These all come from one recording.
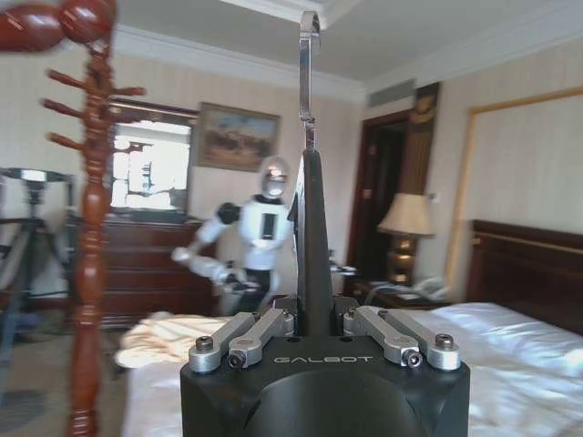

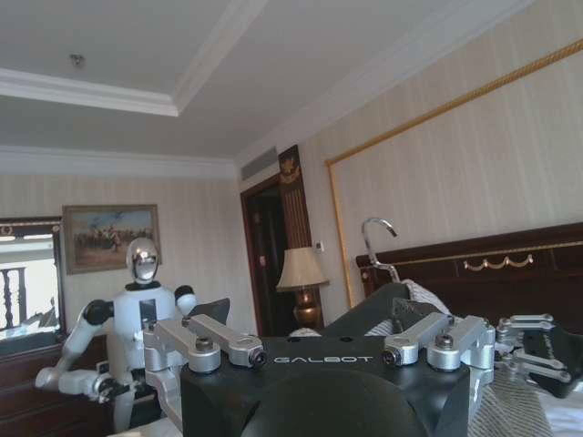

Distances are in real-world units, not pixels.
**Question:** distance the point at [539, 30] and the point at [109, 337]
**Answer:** 3.71 m

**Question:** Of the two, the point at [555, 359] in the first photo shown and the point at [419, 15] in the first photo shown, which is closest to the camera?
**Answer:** the point at [555, 359] in the first photo shown

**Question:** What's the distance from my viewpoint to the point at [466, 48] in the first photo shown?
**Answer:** 2.70 m

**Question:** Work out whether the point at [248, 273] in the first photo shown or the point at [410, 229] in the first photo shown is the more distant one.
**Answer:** the point at [410, 229] in the first photo shown

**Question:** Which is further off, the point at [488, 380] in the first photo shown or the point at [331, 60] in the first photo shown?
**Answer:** the point at [331, 60] in the first photo shown

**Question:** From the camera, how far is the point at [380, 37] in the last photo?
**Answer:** 2.25 m

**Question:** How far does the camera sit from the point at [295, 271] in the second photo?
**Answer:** 2.82 m

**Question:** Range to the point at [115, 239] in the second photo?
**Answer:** 3.35 m

